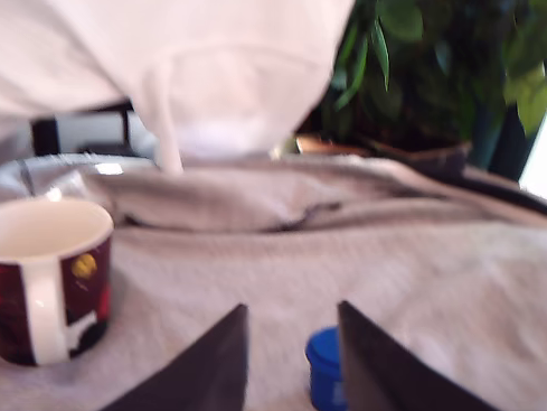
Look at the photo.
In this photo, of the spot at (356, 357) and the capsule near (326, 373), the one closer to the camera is the spot at (356, 357).
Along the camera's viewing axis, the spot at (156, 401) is 8.5 cm out.
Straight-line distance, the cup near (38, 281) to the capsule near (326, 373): 16.5 cm.
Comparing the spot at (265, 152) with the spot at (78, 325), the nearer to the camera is the spot at (78, 325).
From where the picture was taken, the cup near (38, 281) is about 28.2 cm away.
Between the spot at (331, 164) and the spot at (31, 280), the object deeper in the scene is the spot at (331, 164).
